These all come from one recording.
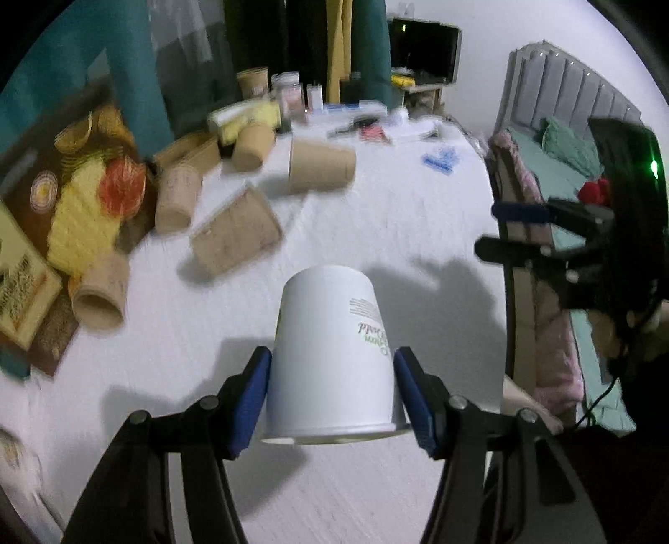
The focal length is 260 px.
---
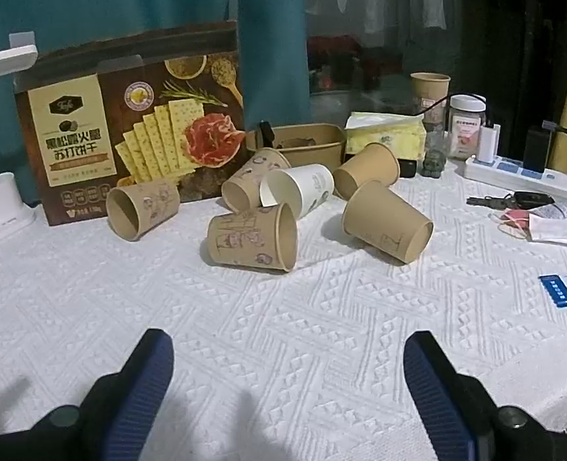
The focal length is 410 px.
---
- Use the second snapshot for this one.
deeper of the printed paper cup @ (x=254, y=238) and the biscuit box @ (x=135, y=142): The biscuit box.
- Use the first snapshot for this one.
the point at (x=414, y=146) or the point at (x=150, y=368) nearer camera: The point at (x=150, y=368).
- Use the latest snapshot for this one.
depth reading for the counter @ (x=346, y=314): 375 millimeters.
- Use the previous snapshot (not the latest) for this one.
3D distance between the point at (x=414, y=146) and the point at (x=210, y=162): 377 millimeters.
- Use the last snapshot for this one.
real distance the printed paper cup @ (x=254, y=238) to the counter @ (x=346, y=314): 118 millimeters.
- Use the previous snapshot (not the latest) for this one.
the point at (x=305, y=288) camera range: 122 millimeters.
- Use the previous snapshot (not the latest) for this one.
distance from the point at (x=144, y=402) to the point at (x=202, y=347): 86 millimeters.
